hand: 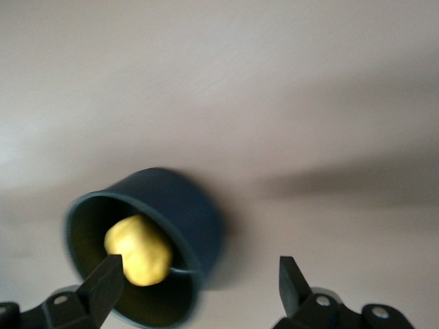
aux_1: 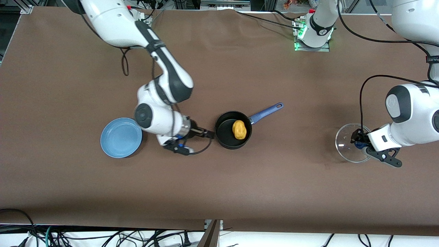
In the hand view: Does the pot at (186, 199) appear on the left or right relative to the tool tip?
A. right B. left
B. left
